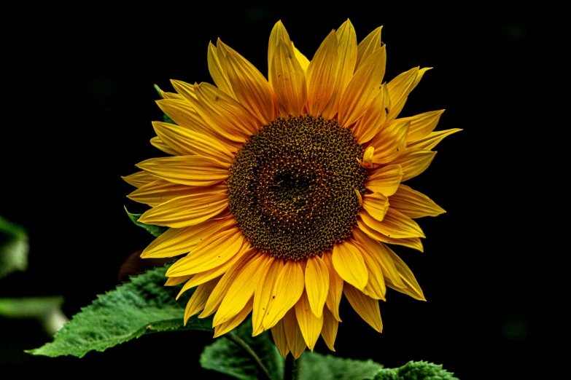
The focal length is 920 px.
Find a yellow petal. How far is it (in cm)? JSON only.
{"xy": [343, 65], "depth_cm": 49.7}
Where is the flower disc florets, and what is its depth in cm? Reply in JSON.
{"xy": [297, 186], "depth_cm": 53.1}
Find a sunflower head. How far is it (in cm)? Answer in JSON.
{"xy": [290, 186], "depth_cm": 53.5}
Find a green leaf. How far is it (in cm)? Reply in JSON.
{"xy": [124, 317], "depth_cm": 55.6}
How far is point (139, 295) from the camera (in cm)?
57.7
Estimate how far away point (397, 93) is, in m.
0.486
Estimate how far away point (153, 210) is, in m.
0.521
